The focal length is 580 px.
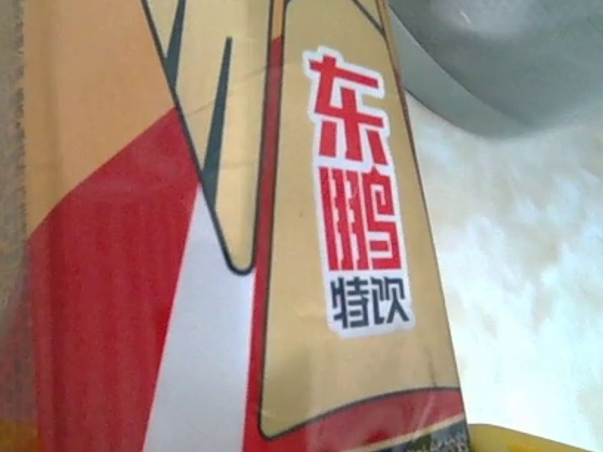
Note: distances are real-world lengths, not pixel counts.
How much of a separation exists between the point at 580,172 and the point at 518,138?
0.059 meters

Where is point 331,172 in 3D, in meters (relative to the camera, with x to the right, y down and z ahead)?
(0.003, -0.006, 0.069)

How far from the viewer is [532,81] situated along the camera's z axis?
218 millimetres

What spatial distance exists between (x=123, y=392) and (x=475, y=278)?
0.621ft

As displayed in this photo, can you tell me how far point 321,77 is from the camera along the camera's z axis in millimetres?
71

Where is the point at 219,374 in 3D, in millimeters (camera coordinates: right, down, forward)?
(-8, 15, 57)

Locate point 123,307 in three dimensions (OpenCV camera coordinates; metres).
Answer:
(-0.018, 0.008, 0.056)

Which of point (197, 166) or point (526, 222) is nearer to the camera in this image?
point (197, 166)

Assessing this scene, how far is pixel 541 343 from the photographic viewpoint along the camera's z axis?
245 mm

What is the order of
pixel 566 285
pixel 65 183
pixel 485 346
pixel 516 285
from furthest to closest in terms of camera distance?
1. pixel 566 285
2. pixel 516 285
3. pixel 485 346
4. pixel 65 183

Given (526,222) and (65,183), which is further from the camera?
(526,222)

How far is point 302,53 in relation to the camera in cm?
7.0

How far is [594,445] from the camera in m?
0.252

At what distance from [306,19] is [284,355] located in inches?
1.59

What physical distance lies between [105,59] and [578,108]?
225 millimetres

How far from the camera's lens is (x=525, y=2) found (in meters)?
0.186

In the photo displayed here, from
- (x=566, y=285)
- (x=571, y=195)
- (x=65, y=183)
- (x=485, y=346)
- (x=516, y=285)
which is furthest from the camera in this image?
(x=571, y=195)

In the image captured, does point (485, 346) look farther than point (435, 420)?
Yes

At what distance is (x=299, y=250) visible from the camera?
0.210ft

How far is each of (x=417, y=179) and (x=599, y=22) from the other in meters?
0.142

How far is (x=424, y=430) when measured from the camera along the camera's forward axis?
0.234 ft

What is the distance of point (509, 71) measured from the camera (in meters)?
0.214

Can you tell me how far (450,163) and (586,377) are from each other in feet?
0.368
